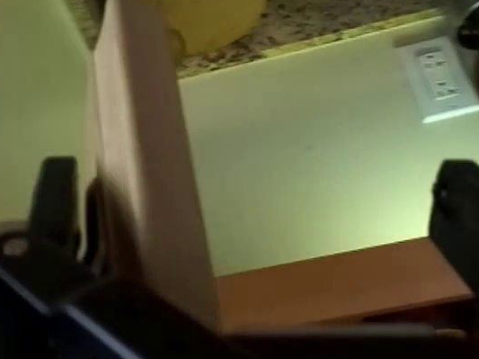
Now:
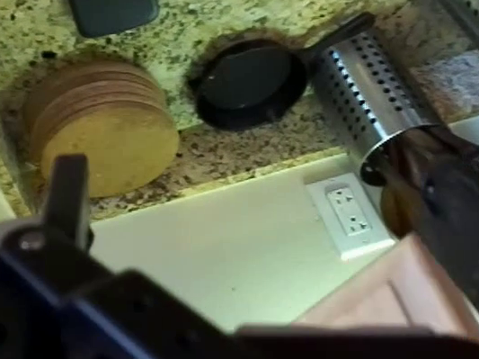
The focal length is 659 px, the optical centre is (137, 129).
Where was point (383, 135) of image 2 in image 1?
out of view
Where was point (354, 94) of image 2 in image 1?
out of view
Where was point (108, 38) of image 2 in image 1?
out of view
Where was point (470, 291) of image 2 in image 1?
on the gripper
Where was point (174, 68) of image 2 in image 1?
out of view
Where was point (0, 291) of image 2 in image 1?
on the gripper
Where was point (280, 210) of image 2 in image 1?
[368, 72]
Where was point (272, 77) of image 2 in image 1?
out of view
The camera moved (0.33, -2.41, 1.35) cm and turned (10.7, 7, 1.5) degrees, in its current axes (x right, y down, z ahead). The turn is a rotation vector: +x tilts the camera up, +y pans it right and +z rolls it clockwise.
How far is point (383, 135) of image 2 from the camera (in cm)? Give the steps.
Match in image 1: out of view, so can't triangulate
Depth by eye ≈ 77.0 cm
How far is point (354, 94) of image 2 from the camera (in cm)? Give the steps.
Match in image 1: out of view, so can't triangulate
Depth by eye ≈ 81.3 cm
